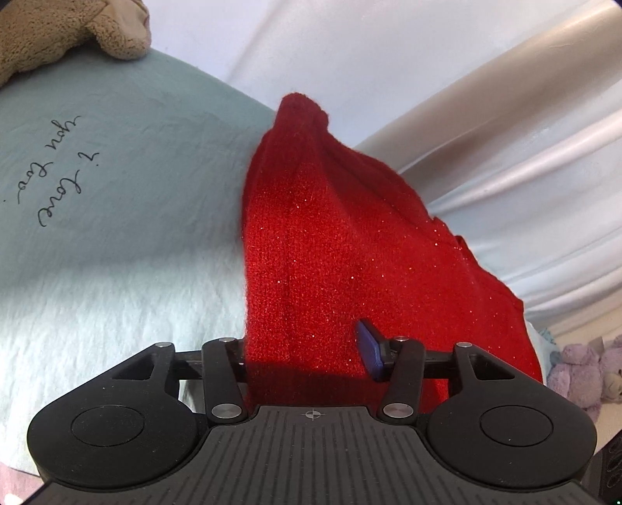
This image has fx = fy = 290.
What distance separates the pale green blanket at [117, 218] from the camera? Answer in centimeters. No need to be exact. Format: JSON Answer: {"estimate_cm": 14}
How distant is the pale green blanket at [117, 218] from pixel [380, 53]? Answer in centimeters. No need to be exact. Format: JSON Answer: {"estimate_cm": 27}
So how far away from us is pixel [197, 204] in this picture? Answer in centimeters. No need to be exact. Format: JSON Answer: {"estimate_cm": 18}
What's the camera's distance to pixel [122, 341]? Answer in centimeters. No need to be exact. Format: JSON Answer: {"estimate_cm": 11}
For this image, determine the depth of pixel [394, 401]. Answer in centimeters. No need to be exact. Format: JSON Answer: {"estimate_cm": 6}
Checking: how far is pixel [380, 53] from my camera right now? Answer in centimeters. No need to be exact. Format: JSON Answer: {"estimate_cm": 23}
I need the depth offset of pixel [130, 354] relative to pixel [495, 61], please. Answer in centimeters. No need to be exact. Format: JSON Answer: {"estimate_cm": -8}
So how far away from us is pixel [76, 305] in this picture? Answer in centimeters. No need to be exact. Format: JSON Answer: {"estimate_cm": 11}
